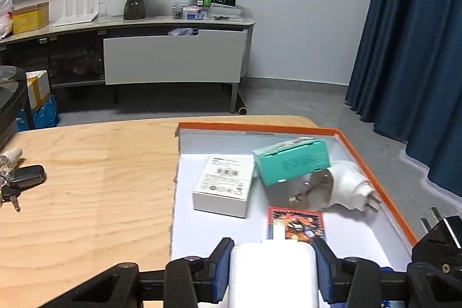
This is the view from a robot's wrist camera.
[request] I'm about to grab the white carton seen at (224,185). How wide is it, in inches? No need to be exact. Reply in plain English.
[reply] The white carton seen at (224,185) is roughly 2 in across.
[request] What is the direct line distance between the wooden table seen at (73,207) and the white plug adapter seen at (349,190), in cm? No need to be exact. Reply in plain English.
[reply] The wooden table seen at (73,207) and the white plug adapter seen at (349,190) sit about 31 cm from each other.
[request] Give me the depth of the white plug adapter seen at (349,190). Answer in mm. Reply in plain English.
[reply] In camera coordinates, the white plug adapter seen at (349,190) has a depth of 322 mm.
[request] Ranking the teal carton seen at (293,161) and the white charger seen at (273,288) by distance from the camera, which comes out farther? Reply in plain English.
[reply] For the teal carton seen at (293,161) versus the white charger seen at (273,288), the deeper object is the teal carton.
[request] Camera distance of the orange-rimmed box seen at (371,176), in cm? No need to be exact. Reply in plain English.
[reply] From where the picture was taken, the orange-rimmed box seen at (371,176) is about 34 cm away.
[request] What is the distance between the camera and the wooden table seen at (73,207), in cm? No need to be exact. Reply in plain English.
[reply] The wooden table seen at (73,207) sits 29 cm from the camera.
